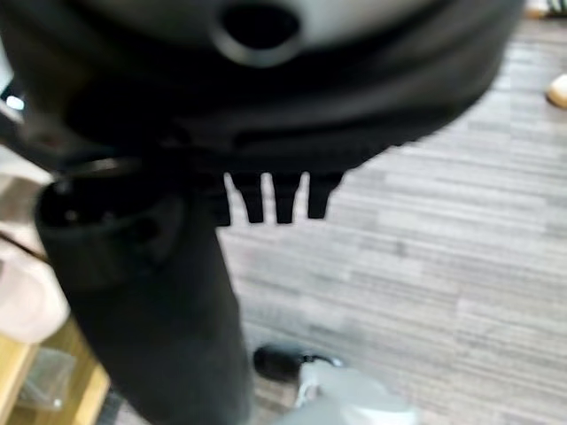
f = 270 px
What's the camera depth reading for the spot at <170, 219>?
[A] 1.8 cm
[B] 6.4 cm
[C] 3.4 cm
[D] 1.0 cm
[B] 6.4 cm
What's the camera depth reading for the spot at <49, 35>?
[A] 4.1 cm
[B] 2.1 cm
[C] 7.9 cm
[D] 15.1 cm
[A] 4.1 cm
What's the camera depth reading for the spot at <146, 393>?
[A] 3.7 cm
[B] 7.7 cm
[B] 7.7 cm
